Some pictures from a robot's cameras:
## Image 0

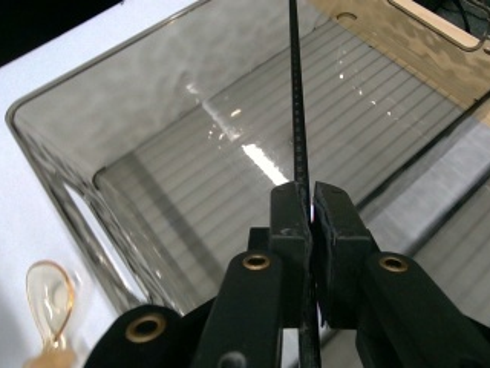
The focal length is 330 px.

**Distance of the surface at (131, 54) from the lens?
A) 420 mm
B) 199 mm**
B

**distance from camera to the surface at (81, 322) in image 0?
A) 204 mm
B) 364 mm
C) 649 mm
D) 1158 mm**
A

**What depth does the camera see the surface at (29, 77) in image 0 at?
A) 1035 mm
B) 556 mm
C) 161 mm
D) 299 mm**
D

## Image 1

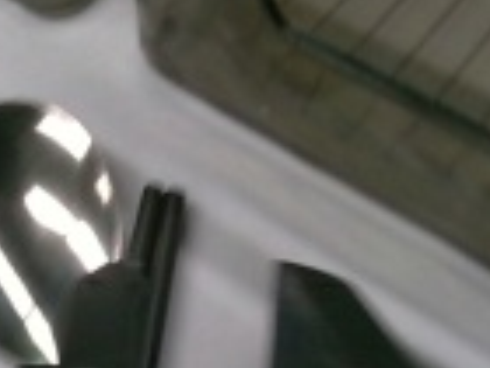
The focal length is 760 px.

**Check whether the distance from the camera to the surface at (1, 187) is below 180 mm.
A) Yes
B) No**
A

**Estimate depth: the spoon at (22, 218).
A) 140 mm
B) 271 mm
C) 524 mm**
A

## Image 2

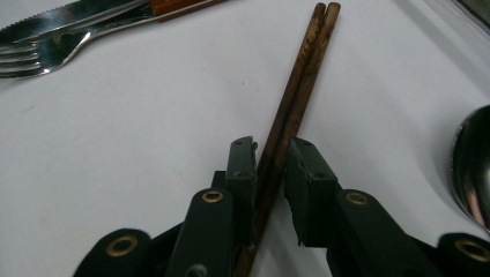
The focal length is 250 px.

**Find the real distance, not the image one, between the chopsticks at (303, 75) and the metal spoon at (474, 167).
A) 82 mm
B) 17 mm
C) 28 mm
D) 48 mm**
A

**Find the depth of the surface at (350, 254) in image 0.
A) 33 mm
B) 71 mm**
B

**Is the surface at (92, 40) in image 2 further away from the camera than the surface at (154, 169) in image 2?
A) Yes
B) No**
A

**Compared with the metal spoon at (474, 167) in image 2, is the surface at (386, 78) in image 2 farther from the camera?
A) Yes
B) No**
A

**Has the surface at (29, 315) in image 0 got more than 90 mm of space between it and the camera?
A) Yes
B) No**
A

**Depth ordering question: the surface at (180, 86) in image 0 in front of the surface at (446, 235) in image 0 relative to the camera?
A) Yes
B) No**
B

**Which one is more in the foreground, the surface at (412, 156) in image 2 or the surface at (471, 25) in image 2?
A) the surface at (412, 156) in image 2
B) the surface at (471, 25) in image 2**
A

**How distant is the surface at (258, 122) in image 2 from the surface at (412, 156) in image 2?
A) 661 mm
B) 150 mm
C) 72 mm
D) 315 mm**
C

